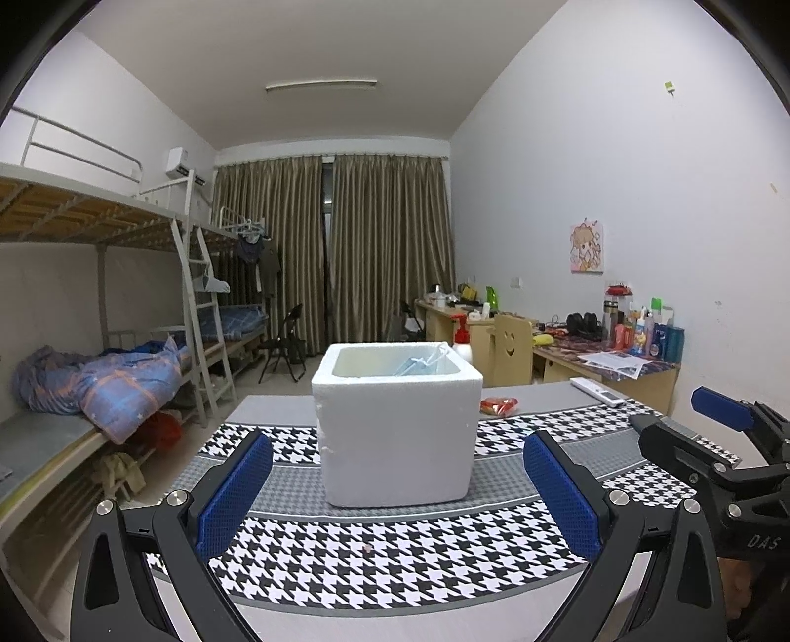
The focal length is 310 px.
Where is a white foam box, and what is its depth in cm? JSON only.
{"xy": [396, 440], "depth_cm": 30.3}
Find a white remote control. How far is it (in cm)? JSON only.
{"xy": [593, 388], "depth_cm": 63.2}
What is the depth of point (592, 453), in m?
0.40
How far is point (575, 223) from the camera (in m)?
1.56
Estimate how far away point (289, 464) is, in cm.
40.2
